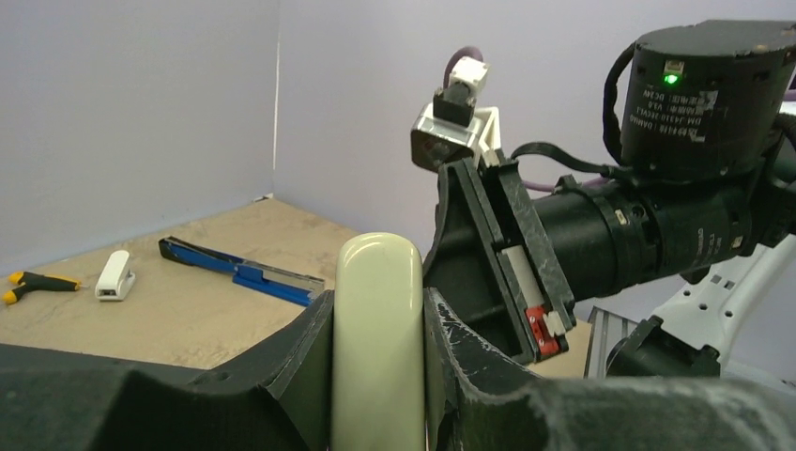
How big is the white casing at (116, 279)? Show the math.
True size ≈ 6.4 cm
Edge pixels: (107, 300), (129, 253)
Apparent size = √((129 - 107)² + (300 - 253)²) = 52 px
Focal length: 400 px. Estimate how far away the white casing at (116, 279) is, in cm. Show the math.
Distance from the camera = focal length × true size / apparent size = 400 × 6.4 / 52 = 49.2 cm
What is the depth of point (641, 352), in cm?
36.6
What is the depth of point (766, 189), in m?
0.200
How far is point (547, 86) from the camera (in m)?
0.615
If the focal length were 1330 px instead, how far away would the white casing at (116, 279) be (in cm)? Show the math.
Distance from the camera = focal length × true size / apparent size = 1330 × 6.4 / 52 = 163.7 cm
